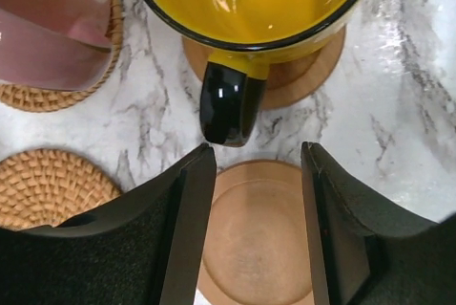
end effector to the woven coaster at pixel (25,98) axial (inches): 2.4
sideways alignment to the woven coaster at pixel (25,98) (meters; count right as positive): -0.137
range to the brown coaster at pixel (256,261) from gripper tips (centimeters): 8.7
